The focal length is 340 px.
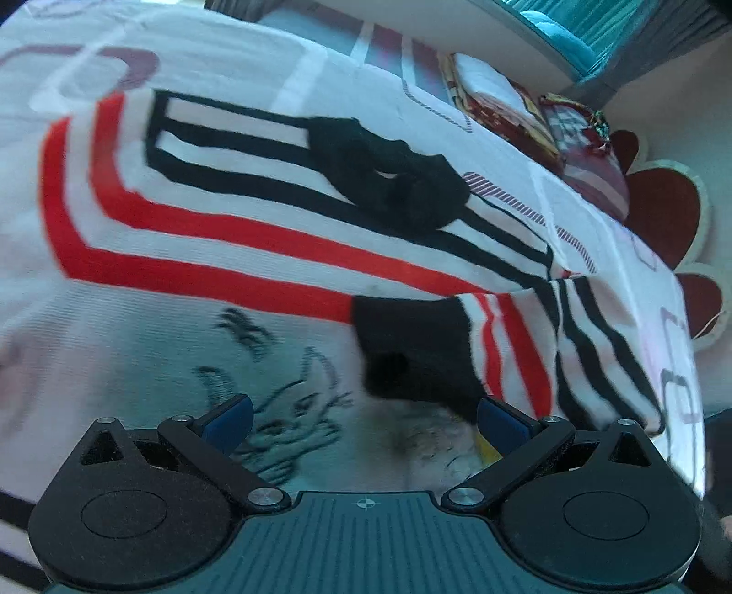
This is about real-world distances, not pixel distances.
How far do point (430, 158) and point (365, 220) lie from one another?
124 millimetres

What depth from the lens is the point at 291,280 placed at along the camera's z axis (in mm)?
183

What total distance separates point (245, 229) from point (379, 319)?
9.2 cm

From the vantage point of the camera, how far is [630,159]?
1.43m

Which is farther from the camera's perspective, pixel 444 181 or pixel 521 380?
pixel 444 181

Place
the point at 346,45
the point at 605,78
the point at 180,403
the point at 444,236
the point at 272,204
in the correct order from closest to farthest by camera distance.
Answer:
the point at 180,403, the point at 272,204, the point at 444,236, the point at 346,45, the point at 605,78

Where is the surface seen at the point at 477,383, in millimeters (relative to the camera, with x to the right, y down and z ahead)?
(69, 42, 208)

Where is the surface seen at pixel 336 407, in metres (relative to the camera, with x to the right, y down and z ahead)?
(-0.016, 0.045, 0.166)

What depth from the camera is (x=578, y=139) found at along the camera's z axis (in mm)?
1187

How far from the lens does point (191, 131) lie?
18.7 cm

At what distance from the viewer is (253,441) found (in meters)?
0.14

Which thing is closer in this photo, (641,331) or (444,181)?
(444,181)

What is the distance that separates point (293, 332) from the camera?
17.1cm

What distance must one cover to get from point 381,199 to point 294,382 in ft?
0.49

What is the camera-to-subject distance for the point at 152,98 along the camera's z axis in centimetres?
17.0

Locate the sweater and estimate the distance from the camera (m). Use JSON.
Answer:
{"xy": [275, 256], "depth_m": 0.184}

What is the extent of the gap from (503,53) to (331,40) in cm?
101.4

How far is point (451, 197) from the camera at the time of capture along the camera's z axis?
287 millimetres
